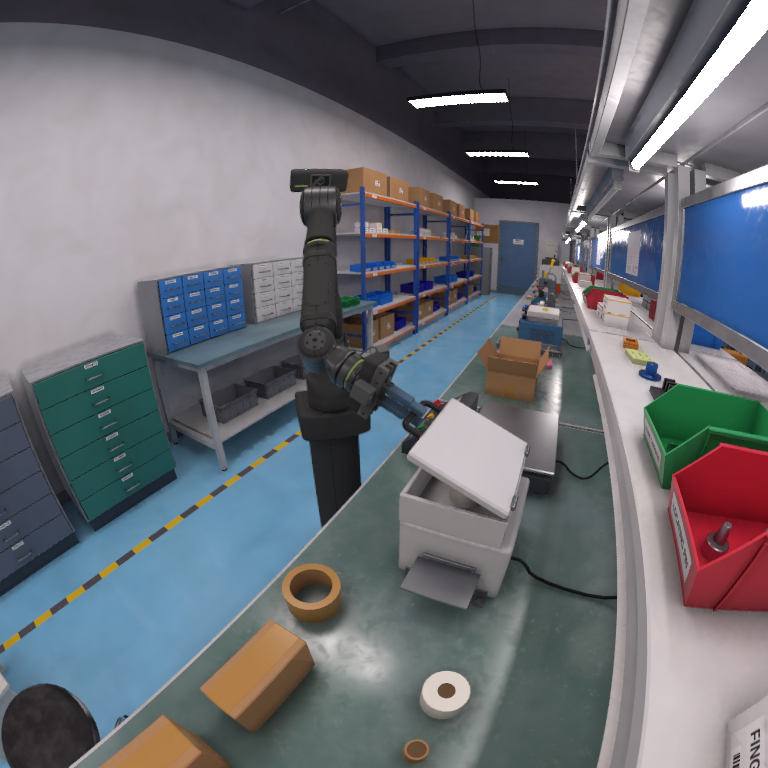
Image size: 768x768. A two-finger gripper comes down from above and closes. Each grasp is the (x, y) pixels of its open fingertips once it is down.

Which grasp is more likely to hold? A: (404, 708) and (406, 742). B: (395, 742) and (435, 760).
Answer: B

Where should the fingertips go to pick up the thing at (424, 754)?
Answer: [[396, 746], [433, 758]]

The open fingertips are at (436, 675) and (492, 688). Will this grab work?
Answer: No

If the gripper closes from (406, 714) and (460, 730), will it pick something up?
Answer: No

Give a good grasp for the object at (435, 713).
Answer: [[415, 687], [472, 705]]

